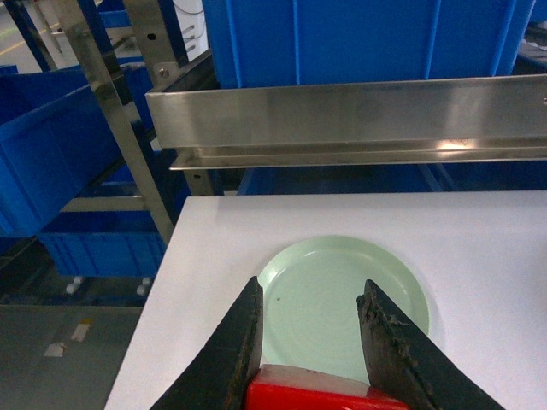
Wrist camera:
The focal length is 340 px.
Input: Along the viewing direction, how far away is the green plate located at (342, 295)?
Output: 377 mm
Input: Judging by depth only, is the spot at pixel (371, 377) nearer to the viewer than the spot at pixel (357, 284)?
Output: Yes
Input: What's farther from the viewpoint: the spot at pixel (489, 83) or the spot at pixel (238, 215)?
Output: The spot at pixel (238, 215)
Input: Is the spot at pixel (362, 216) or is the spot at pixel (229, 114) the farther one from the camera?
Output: The spot at pixel (362, 216)
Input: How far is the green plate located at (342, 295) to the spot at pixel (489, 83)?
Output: 269 mm
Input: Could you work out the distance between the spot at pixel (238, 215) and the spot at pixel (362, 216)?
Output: 173 mm
